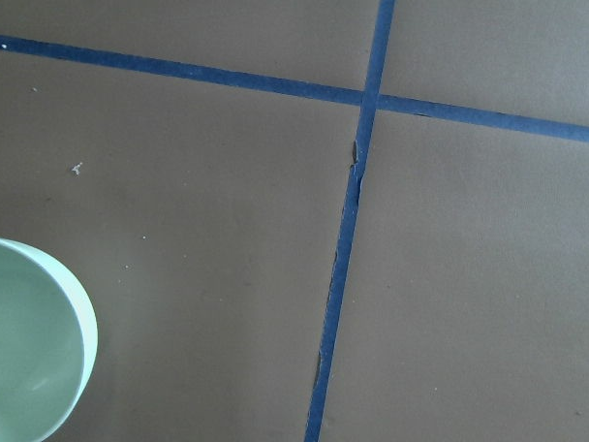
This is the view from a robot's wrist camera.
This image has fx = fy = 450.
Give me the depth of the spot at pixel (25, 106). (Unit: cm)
30.3 cm
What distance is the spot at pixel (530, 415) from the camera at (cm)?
31.2 cm
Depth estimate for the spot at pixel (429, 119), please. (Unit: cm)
29.7 cm
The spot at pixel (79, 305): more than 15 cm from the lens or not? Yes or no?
yes
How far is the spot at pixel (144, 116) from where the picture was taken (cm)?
30.2 cm
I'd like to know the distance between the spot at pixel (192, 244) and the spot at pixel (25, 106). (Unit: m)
0.145 m
